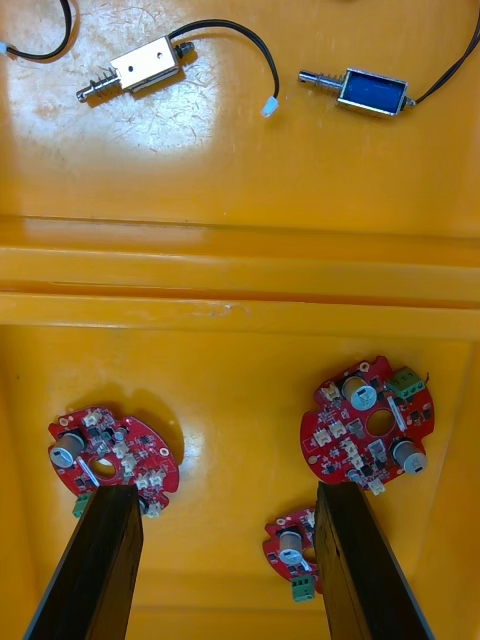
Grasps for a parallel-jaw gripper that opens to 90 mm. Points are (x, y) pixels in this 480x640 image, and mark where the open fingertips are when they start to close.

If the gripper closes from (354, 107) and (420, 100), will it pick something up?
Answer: No

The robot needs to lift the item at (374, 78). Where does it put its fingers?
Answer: [[342, 133], [365, 52]]

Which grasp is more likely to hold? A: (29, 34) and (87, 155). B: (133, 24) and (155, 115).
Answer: B

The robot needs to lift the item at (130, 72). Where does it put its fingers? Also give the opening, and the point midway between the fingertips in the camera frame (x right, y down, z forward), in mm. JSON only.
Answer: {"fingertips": [[112, 40], [143, 115]], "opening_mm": 36, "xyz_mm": [-51, -117, 197]}

